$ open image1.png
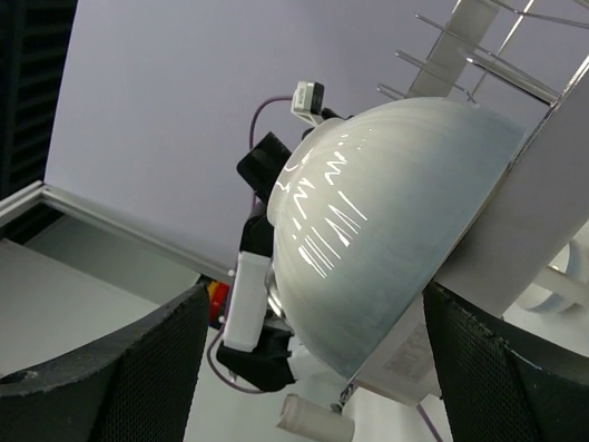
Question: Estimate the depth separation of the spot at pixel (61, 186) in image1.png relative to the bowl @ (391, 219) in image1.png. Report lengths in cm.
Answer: 91.9

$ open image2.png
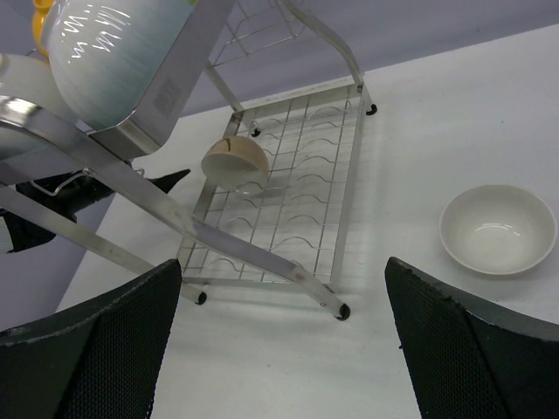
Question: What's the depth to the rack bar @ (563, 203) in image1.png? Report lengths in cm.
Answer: 12.2

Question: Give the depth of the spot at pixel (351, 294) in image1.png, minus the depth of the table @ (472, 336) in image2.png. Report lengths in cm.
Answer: 5.0

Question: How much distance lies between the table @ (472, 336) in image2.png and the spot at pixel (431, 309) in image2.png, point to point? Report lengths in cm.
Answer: 2.2

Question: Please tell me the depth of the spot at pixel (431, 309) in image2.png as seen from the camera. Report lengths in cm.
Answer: 10.1

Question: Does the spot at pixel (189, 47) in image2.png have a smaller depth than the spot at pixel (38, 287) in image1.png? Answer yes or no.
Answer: yes

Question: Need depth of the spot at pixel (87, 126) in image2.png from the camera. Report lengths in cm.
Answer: 23.0

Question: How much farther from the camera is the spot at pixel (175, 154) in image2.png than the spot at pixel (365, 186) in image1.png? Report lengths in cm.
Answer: 74.9

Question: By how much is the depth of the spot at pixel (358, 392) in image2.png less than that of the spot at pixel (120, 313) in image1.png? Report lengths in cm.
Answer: 287.2

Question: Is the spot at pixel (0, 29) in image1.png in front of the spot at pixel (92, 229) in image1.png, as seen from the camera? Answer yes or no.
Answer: yes

